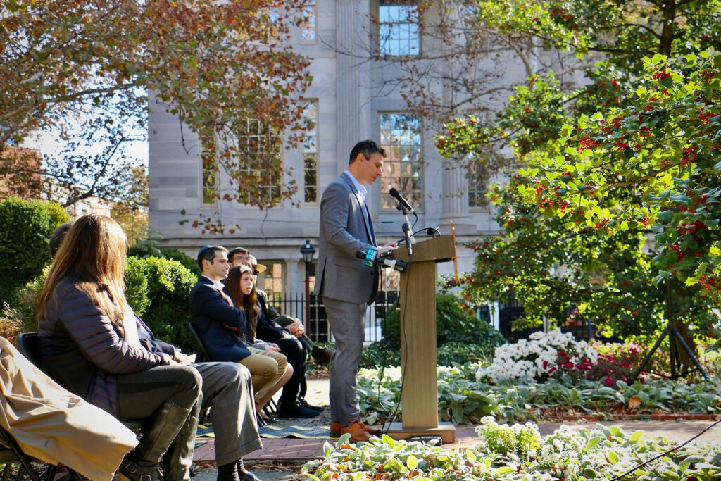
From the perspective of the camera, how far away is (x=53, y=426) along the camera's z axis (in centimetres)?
306

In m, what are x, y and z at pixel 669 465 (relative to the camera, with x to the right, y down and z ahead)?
(1.70, 1.24, 4.16)

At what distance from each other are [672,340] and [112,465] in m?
7.08

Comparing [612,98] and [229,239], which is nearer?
[612,98]

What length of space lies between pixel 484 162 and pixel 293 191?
11.9 feet

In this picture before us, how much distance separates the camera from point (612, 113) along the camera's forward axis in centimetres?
486

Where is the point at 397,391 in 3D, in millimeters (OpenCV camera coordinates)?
(347, 1420, 7082)

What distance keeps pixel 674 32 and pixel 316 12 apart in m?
13.8

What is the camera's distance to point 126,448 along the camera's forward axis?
3.13 meters

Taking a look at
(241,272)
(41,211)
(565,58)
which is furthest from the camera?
(565,58)

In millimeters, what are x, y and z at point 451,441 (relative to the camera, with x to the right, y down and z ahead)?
(657, 1445, 5438)

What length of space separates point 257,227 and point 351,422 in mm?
16307

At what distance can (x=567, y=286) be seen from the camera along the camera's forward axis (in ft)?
32.8

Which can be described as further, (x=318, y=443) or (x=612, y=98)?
(x=612, y=98)

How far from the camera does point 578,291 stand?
32.5 feet

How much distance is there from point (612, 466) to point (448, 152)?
655 centimetres

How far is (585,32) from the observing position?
9.84 metres

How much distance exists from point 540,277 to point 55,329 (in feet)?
24.2

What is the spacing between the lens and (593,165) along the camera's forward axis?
468 cm

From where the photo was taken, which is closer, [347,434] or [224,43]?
[347,434]

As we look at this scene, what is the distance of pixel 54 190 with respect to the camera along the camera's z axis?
18.6 m

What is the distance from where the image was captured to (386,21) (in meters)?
22.1

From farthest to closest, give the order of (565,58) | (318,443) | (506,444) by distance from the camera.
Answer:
(565,58), (318,443), (506,444)
